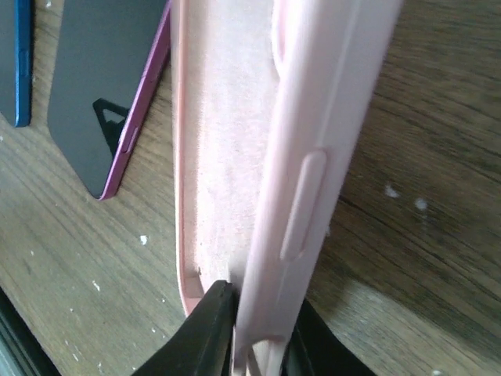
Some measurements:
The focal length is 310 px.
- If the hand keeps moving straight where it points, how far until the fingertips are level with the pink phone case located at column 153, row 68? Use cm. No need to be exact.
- roughly 6 cm
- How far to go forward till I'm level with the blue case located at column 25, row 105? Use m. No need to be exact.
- roughly 0.14 m
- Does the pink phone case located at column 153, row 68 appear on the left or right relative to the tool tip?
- left
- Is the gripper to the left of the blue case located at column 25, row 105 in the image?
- no
